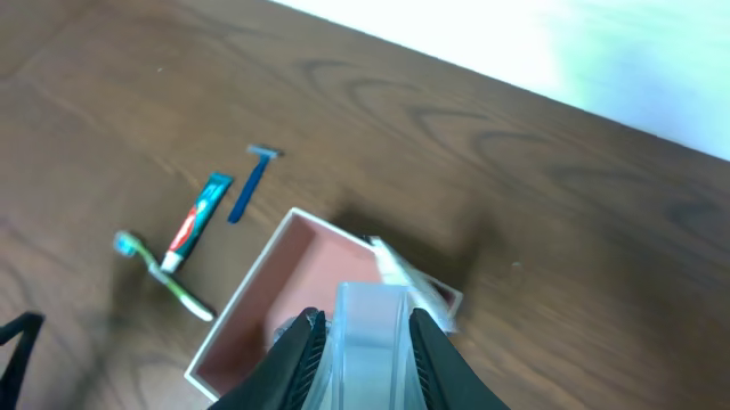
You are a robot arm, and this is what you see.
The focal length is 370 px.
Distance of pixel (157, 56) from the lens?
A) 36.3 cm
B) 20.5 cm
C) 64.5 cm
C
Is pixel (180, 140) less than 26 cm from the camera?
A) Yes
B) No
B
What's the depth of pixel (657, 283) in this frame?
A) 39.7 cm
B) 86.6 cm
A
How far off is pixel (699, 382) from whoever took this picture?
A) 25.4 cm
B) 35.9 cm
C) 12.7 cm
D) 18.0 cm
B
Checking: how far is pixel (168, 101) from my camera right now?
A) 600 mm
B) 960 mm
A
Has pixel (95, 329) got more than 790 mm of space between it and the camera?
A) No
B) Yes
A
